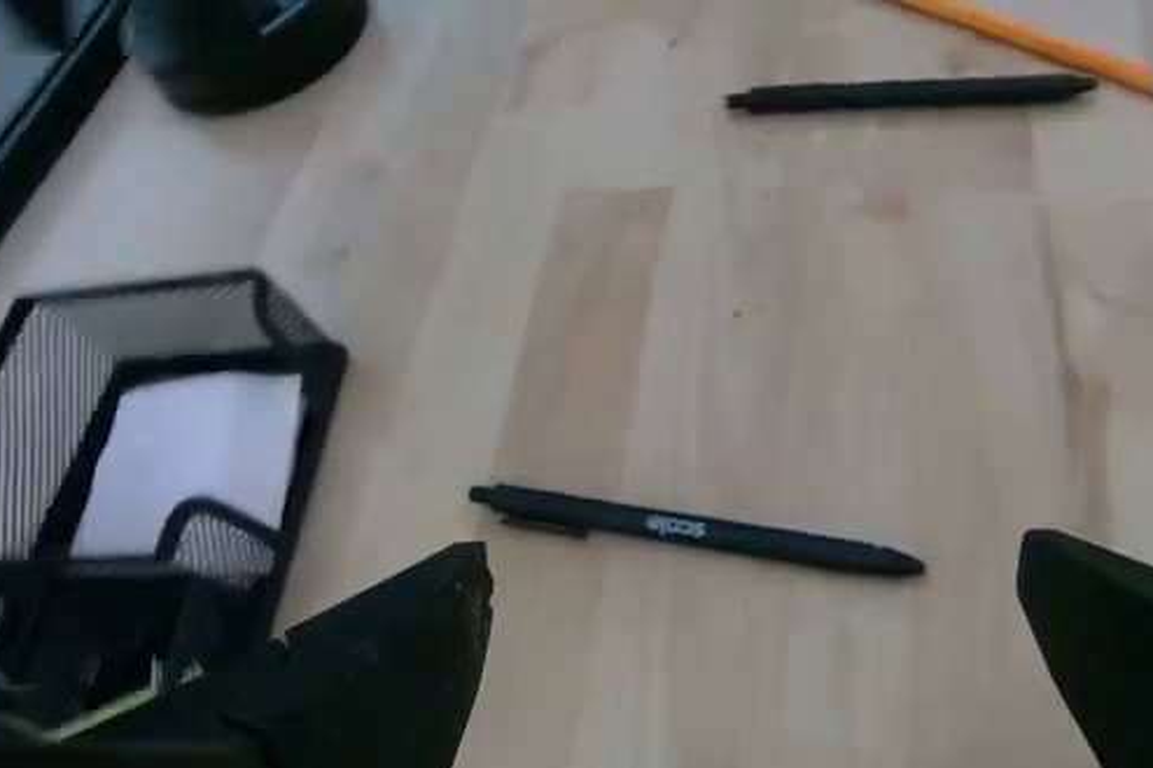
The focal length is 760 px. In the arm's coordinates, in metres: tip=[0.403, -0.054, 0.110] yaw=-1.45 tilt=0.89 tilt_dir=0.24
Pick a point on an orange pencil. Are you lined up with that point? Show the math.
Orange pencil: pixel (1088, 59)
Where the gripper would land if lowered straight down: (781, 707)
Error right in the picture ≈ 0.140 m
Error up in the picture ≈ 0.238 m
Picture right, in the arm's axes = (cos(yaw), sin(yaw)) = (cos(-1.45), sin(-1.45)) = (0.121, -0.993)
Picture up, in the arm's axes = (-sin(yaw), cos(yaw)) = (0.993, 0.121)
Move = error right × picture right + error up × picture up = 0.140 × (0.121, -0.993) + 0.238 × (0.993, 0.121) = (0.253, -0.110) m
Target = tip + move = (0.403, -0.054) + (0.253, -0.110) = (0.656, -0.164) m
Distance to move = √(0.253² + (-0.110)²) = 0.276 m
Lined up (within 0.02 m)? 0.276 ≥ 0.02, so no
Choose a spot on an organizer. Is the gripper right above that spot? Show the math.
Organizer: pixel (26, 598)
Where the gripper would land if lowered straight down: (781, 707)
Error right in the picture ≈ -0.225 m
Error up in the picture ≈ 0.031 m
Picture right, in the arm's axes = (cos(yaw), sin(yaw)) = (cos(-1.45), sin(-1.45)) = (0.121, -0.993)
Picture up, in the arm's axes = (-sin(yaw), cos(yaw)) = (0.993, 0.121)
Move = error right × picture right + error up × picture up = -0.225 × (0.121, -0.993) + 0.031 × (0.993, 0.121) = (0.004, 0.227) m
Target = tip + move = (0.403, -0.054) + (0.004, 0.227) = (0.407, 0.173) m
Distance to move = √(0.004² + 0.227²) = 0.227 m
Lined up (within 0.02 m)? 0.227 ≥ 0.02, so no
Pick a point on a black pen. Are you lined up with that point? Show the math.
Black pen: pixel (533, 510)
Where the gripper would land if lowered straight down: (781, 707)
Error right in the picture ≈ -0.076 m
Error up in the picture ≈ 0.063 m
Picture right, in the arm's axes = (cos(yaw), sin(yaw)) = (cos(-1.45), sin(-1.45)) = (0.121, -0.993)
Picture up, in the arm's axes = (-sin(yaw), cos(yaw)) = (0.993, 0.121)
Move = error right × picture right + error up × picture up = -0.076 × (0.121, -0.993) + 0.063 × (0.993, 0.121) = (0.053, 0.083) m
Target = tip + move = (0.403, -0.054) + (0.053, 0.083) = (0.456, 0.029) m
Distance to move = √(0.053² + 0.083²) = 0.098 m
Lined up (within 0.02 m)? 0.098 ≥ 0.02, so no
